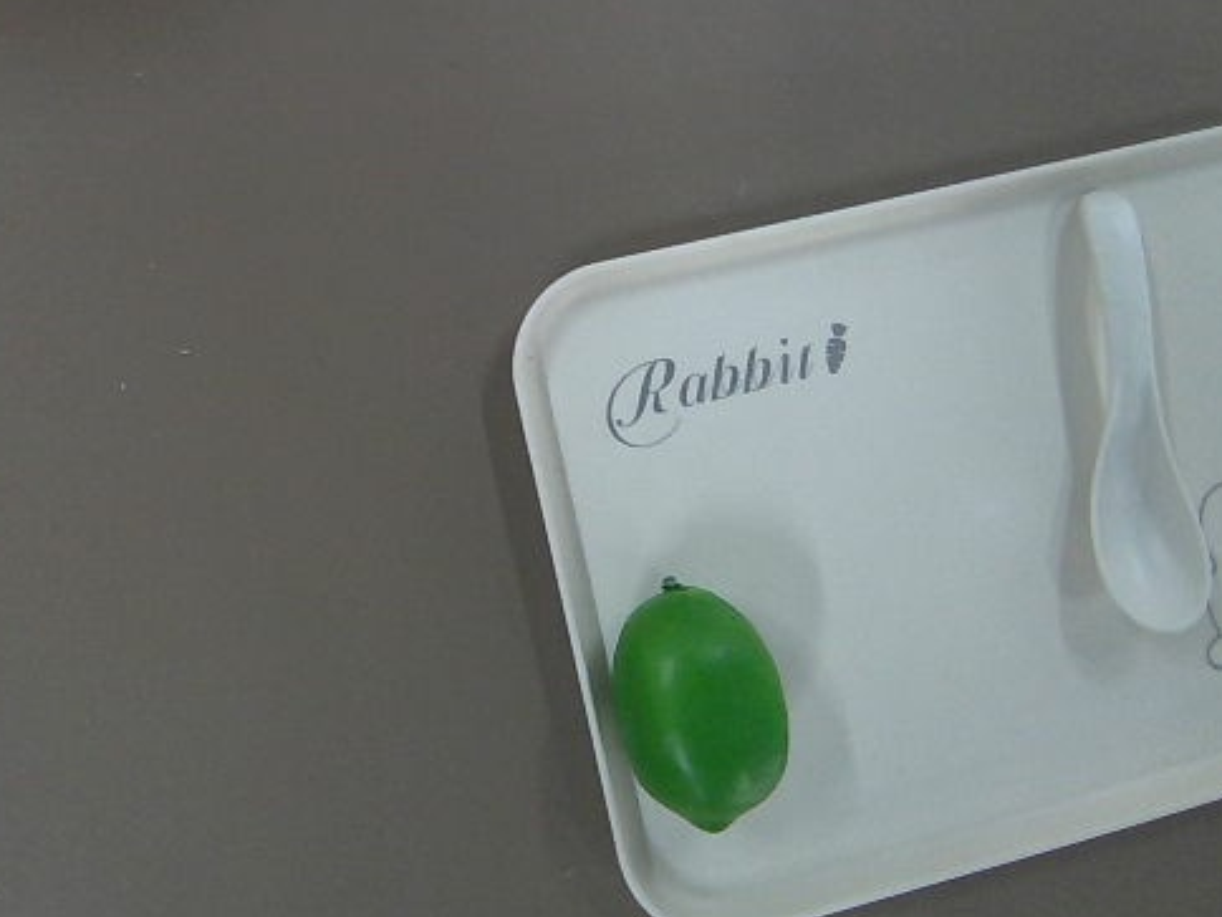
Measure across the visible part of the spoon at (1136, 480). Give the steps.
True size ≈ 14.8 cm
Endpoints: (1079, 203), (1167, 631)
Size in pixels = √((1167 - 1079)² + (631 - 203)²) = 437 px
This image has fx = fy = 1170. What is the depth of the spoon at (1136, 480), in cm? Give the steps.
Distance = focal length × true size / size in pixels = 1170 × 14.8 / 437 = 39.6 cm
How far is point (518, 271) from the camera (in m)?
0.39
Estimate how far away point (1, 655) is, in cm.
37.0
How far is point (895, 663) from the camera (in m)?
0.40
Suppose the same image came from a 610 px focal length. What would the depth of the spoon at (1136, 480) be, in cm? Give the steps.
Distance = focal length × true size / size in pixels = 610 × 14.8 / 437 = 20.7 cm
